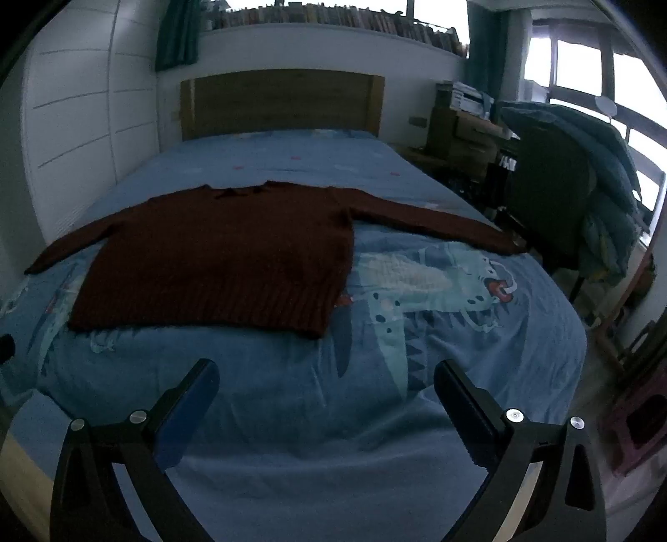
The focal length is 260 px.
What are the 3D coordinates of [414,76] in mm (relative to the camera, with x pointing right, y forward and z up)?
(718, 1615, 1785)

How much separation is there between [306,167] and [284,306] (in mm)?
636

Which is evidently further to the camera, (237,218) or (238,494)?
(237,218)

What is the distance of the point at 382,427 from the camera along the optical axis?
19.4 centimetres

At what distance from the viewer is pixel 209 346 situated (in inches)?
9.51

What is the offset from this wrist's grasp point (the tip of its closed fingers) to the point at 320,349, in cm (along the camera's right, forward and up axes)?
(-1.2, 12.6, -3.0)

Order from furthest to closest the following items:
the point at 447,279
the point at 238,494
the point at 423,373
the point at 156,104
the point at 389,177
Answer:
the point at 156,104
the point at 389,177
the point at 447,279
the point at 423,373
the point at 238,494

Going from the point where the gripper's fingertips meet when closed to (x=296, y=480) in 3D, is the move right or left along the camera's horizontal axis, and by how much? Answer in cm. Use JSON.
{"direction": "left", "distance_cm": 2.7}

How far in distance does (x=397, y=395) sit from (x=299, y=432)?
9.6cm

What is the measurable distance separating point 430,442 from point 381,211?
433 millimetres

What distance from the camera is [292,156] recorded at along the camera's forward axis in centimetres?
91.5

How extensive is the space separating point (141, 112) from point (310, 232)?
78.73 inches

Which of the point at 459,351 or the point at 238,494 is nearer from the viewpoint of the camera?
the point at 238,494

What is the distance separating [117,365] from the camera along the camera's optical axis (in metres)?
0.198

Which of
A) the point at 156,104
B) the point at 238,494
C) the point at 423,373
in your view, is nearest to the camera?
the point at 238,494

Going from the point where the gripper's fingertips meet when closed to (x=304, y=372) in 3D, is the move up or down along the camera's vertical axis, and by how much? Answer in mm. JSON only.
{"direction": "down", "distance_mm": 47}

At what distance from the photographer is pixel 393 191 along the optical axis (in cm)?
66.5

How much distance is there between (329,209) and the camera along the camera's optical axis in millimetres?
483

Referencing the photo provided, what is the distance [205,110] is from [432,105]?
1.945m

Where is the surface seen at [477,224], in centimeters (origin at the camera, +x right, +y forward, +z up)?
(35.3, 54.4, 14.4)

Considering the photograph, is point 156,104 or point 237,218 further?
point 156,104

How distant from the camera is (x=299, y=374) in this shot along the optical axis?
0.232 meters

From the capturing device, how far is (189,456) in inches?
5.94

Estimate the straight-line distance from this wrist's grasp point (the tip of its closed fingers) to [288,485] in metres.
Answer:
0.120

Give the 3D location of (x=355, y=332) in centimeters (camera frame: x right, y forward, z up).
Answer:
(2.6, 27.4, -5.3)

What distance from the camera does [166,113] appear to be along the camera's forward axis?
1.469m

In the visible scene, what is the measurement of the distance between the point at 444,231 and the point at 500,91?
2.272 metres
